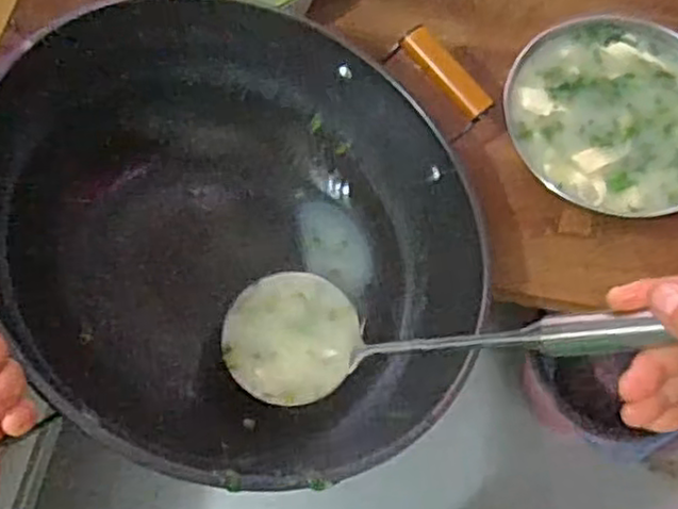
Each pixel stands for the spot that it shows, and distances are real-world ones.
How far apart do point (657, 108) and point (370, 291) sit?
0.915ft

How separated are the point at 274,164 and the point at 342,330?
0.530ft

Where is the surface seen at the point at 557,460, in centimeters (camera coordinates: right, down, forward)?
(32.6, 30.2, 113.7)

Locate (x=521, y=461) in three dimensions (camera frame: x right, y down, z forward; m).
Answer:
(0.280, 0.312, 1.170)

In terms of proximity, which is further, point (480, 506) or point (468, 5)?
point (480, 506)

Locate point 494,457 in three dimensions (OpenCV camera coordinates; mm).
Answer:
(244, 312, 1194)

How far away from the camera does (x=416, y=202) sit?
0.590 metres

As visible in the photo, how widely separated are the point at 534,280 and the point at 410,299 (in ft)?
0.382

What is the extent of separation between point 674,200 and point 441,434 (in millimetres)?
746

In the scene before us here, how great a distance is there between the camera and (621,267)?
621mm

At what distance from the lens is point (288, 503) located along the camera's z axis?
49.33 inches

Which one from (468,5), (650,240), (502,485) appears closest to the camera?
(650,240)

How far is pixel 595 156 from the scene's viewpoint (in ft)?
1.910

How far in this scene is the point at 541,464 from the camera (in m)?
1.151

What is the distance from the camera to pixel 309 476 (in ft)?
1.372

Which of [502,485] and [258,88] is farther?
[502,485]

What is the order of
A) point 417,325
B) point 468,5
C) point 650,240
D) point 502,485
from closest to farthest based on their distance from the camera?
1. point 417,325
2. point 650,240
3. point 468,5
4. point 502,485

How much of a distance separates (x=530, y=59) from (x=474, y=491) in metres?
0.800

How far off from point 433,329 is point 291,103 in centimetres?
21.5

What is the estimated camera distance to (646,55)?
2.000 ft

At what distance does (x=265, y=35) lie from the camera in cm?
58.0

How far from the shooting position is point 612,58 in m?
0.610

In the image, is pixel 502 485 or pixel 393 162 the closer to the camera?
pixel 393 162
